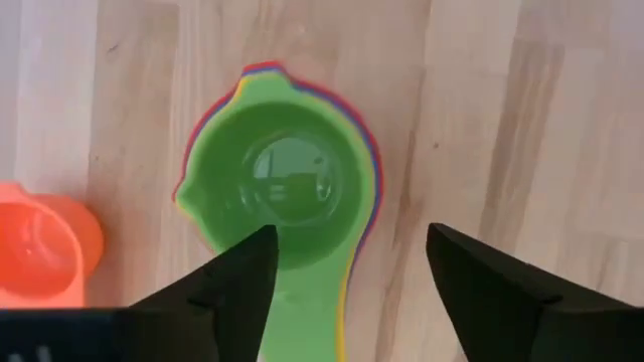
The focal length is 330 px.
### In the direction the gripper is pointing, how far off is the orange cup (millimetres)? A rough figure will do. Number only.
76

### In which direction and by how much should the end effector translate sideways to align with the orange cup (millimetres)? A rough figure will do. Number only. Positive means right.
-175

